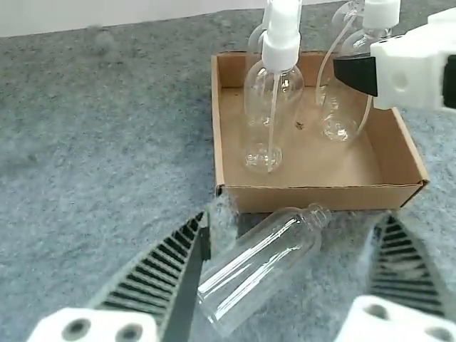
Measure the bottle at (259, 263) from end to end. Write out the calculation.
True span ≈ 12.2 cm
Edges: (203, 312), (323, 209)
Apparent span = √((323 − 203)² + (312 − 209)²) = 158 px
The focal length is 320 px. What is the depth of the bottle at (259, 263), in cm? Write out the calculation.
Depth = focal length × true span / apparent span = 320 × 12.2 / 158 = 24.7 cm
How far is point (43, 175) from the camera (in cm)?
27.3
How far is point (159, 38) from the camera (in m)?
0.388
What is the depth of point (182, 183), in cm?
27.3
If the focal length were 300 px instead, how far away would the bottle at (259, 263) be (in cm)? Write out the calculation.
Depth = focal length × true span / apparent span = 300 × 12.2 / 158 = 23.2 cm
